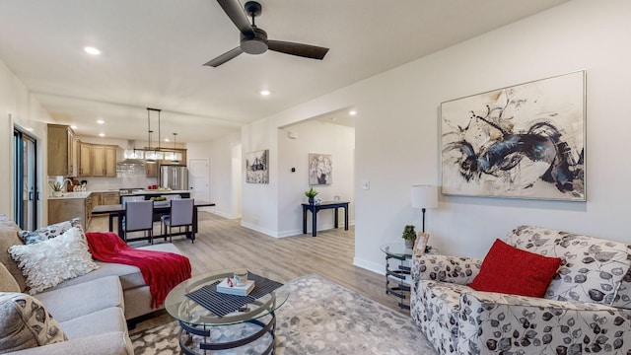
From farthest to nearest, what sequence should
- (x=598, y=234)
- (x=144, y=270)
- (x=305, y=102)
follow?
(x=305, y=102), (x=144, y=270), (x=598, y=234)

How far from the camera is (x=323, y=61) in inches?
125

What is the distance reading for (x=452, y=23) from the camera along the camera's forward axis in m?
2.43

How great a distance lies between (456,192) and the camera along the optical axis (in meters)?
2.80

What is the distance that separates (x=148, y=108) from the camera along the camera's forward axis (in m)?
5.27

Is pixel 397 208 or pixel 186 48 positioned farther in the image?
pixel 397 208

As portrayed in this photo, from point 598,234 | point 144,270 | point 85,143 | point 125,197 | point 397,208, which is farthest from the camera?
point 85,143

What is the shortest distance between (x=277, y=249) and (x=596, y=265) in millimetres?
3981

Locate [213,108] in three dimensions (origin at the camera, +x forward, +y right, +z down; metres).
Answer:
(5.29, -1.99, -1.34)

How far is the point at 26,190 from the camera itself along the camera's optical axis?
4.55 meters

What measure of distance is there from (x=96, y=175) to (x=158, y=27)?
27.8ft

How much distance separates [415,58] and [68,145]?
274 inches

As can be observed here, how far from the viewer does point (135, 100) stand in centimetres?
468

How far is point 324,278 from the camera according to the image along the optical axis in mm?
3422

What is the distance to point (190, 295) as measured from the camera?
2.02m

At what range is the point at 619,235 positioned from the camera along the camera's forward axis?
1.97m

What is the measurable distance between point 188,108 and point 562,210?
565 centimetres

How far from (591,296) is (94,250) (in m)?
3.95

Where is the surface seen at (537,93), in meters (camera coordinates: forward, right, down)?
(2.28, 1.87, -0.71)

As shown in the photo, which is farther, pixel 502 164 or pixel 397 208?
pixel 397 208

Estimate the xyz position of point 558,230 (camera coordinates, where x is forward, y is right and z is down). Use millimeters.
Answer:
(2205, 1977, 429)

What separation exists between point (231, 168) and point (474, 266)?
7.42m

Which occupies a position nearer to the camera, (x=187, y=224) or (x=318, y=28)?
(x=318, y=28)
